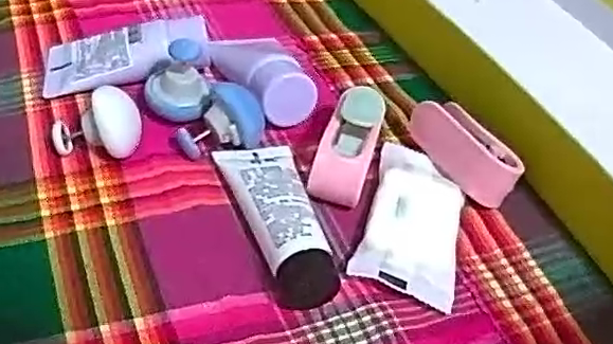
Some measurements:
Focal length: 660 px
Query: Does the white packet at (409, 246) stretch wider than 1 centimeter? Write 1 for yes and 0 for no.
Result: 1
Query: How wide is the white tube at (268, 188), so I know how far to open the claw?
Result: About 2.0 centimeters across.
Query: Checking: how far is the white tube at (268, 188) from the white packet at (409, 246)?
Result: Somewhere around 5.0 centimeters.
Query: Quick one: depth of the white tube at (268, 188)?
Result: Depth: 21.3 centimeters.
